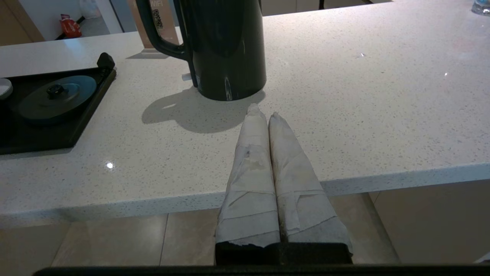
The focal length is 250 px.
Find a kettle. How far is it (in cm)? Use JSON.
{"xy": [225, 46], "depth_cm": 38.2}
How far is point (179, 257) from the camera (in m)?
1.07
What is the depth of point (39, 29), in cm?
247.4
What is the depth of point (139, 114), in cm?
44.2
